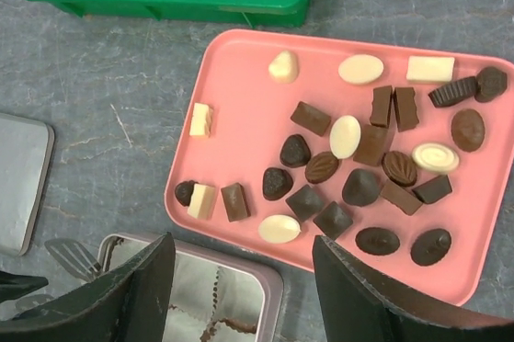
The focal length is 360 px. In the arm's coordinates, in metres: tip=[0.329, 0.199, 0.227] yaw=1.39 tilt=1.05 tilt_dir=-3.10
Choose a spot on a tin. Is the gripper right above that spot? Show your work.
Tin: pixel (273, 309)
Going straight down, the gripper lands at: (321, 245)
Gap right in the image ~ -0.041 m
Gap up in the image ~ -0.057 m
Image right, in the arm's axes = (cos(yaw), sin(yaw)) = (cos(1.39), sin(1.39)) = (0.180, 0.984)
Image up, in the arm's axes = (-sin(yaw), cos(yaw)) = (-0.984, 0.180)
Move = gap right * image right + gap up * image up = -0.041 * (0.180, 0.984) + (-0.057) * (-0.984, 0.180) = (0.049, -0.051) m
Target = tip + move = (0.329, 0.199) + (0.049, -0.051) = (0.378, 0.148) m
Length of the move = sqrt(0.049**2 + (-0.051)**2) = 0.071 m
Lined up (within 0.02 m)? 0.071 >= 0.02, so no
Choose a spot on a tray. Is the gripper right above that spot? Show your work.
Tray: pixel (467, 272)
Going straight down, the gripper lands at: (321, 245)
Gap right in the image ~ 0.121 m
Gap up in the image ~ -0.023 m
Image right, in the arm's axes = (cos(yaw), sin(yaw)) = (cos(1.39), sin(1.39)) = (0.180, 0.984)
Image up, in the arm's axes = (-sin(yaw), cos(yaw)) = (-0.984, 0.180)
Move = gap right * image right + gap up * image up = 0.121 * (0.180, 0.984) + (-0.023) * (-0.984, 0.180) = (0.044, 0.115) m
Target = tip + move = (0.329, 0.199) + (0.044, 0.115) = (0.373, 0.314) m
Length of the move = sqrt(0.044**2 + 0.115**2) = 0.123 m
Lined up (within 0.02 m)? 0.123 >= 0.02, so no
